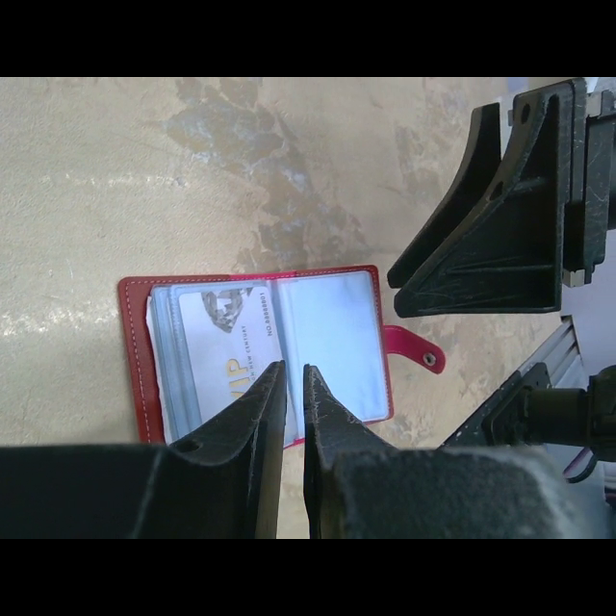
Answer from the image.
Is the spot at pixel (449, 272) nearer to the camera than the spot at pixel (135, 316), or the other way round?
the spot at pixel (135, 316)
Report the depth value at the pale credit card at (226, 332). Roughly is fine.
191mm
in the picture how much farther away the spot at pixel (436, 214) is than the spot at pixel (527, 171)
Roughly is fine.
64mm
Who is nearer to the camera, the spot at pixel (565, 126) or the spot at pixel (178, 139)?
the spot at pixel (565, 126)
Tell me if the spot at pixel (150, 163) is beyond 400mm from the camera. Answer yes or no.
no
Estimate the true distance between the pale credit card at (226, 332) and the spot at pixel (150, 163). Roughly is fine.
95mm
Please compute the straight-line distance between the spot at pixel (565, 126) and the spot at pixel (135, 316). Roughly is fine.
204mm
